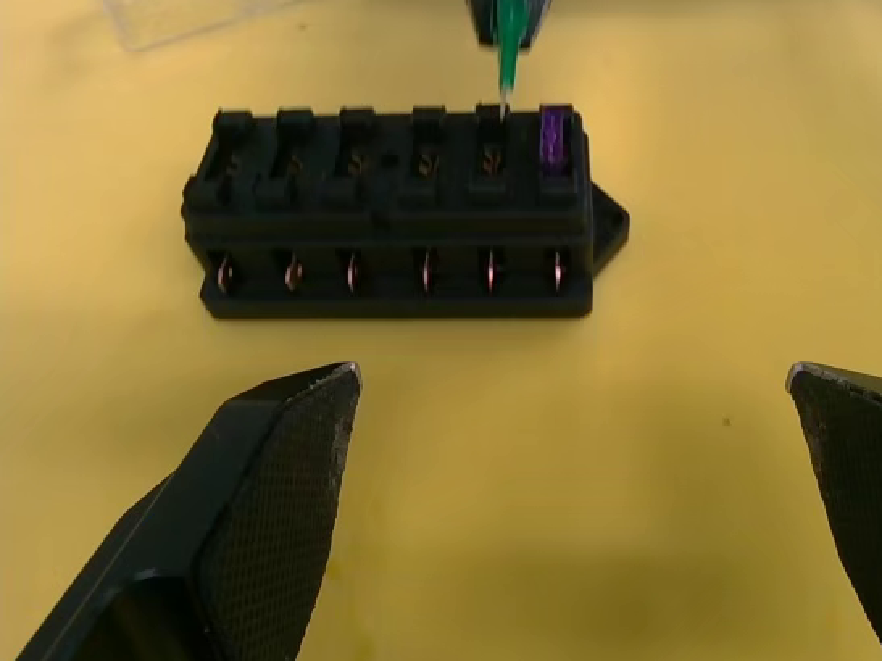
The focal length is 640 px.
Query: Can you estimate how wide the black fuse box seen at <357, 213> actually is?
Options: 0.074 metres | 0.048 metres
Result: 0.048 metres
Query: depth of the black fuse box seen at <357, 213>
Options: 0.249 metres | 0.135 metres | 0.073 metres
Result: 0.135 metres
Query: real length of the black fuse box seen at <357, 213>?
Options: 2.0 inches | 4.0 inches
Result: 4.0 inches
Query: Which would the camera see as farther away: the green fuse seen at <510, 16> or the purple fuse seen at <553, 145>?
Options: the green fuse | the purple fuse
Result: the purple fuse
